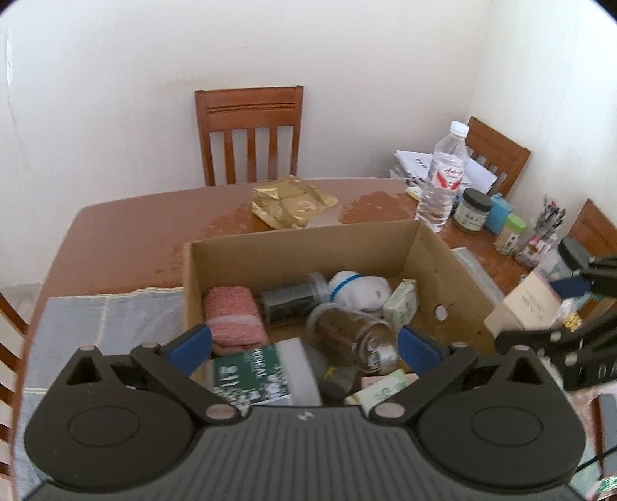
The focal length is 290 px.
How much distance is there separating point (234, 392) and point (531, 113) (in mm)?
1392

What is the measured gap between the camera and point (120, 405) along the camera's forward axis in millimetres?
53

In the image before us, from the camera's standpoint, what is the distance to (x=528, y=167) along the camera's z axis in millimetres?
899

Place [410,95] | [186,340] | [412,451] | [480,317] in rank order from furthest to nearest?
[410,95]
[480,317]
[186,340]
[412,451]

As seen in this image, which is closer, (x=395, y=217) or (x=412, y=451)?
(x=412, y=451)

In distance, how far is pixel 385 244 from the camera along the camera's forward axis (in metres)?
0.357

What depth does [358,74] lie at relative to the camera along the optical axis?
3.107 ft

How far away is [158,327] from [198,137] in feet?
2.799

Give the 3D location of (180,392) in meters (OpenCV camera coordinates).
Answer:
(-0.033, 0.035, 0.065)

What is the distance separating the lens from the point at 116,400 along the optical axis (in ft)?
0.177

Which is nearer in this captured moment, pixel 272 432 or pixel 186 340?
pixel 272 432

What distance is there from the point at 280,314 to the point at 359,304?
0.296 ft

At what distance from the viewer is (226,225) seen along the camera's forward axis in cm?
47.6

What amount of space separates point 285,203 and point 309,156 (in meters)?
0.774

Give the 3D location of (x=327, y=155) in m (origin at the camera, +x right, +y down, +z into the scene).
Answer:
(0.094, -0.438, 1.155)

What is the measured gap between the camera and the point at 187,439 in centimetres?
4.7

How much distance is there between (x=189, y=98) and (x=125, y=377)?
102.0 cm

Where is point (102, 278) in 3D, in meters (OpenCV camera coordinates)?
(-0.306, 0.028, 0.354)

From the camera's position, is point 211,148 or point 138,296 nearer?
point 138,296

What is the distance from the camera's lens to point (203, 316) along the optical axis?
29.6cm

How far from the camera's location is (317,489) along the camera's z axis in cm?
3.7

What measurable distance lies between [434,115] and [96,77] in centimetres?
143.3

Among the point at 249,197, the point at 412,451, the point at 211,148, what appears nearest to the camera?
the point at 412,451
